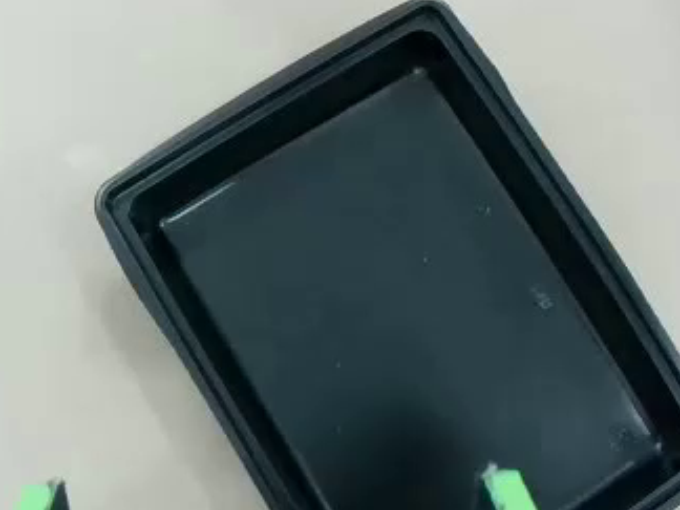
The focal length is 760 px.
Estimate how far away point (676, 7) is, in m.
0.269
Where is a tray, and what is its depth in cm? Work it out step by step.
Pixel: (395, 307)
Endpoints: (231, 442), (593, 225)
Apparent size = √((593 − 231)² + (442 − 225)²) = 422 px
True size ≈ 13.5 cm
Depth = focal length × true size / apparent size = 760 × 13.5 / 422 = 24.3 cm
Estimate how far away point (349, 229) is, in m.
0.267
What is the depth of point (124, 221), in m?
0.249
